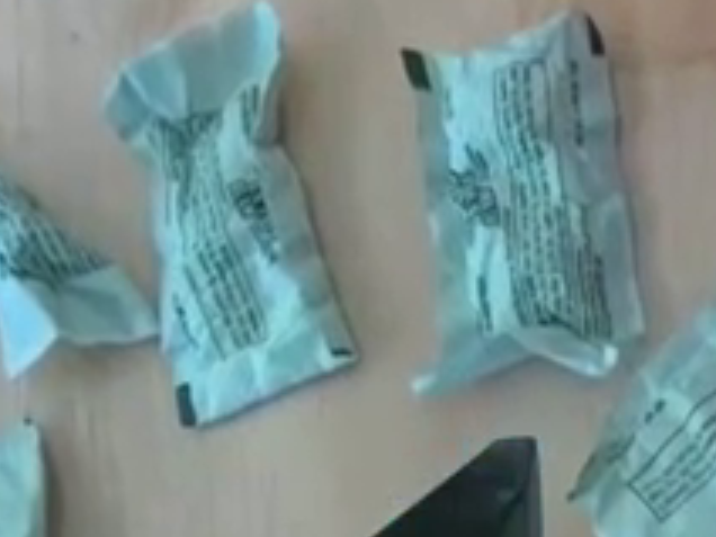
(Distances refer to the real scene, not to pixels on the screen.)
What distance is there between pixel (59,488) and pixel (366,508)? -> A string stretched from pixel (59,488) to pixel (366,508) would measure 46mm.
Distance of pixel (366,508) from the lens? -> The camera is separated from pixel (366,508) by 153mm.
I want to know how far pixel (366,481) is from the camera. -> In this image, the depth of pixel (366,481) is roughly 154mm.
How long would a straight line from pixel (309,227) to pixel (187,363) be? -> The distance separating pixel (309,227) and pixel (187,363) is roughly 26mm.
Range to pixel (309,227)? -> Along the camera's viewing axis, pixel (309,227) is 165mm out.
